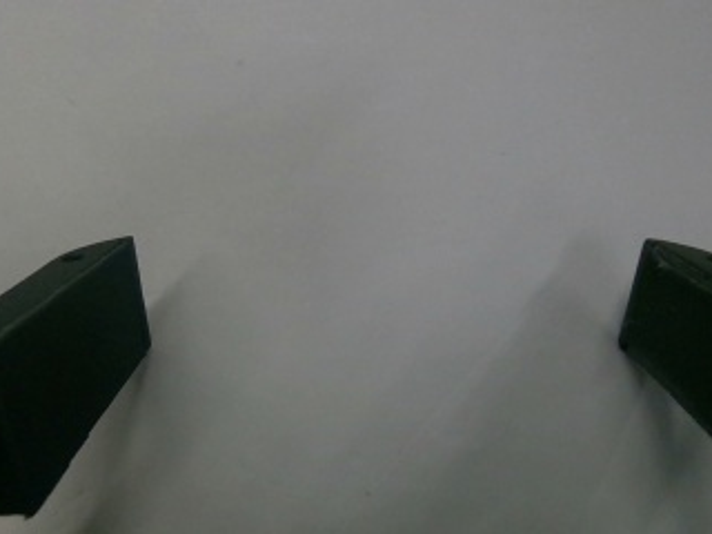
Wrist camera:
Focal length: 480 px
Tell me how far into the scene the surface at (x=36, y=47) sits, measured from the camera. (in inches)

5.1 in

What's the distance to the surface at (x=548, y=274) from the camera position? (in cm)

10.6 cm

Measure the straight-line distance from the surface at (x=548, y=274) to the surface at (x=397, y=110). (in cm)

5.6 cm

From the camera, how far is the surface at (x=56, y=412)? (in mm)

63 mm

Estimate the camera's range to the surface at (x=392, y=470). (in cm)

8.9 cm

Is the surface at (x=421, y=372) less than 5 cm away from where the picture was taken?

no

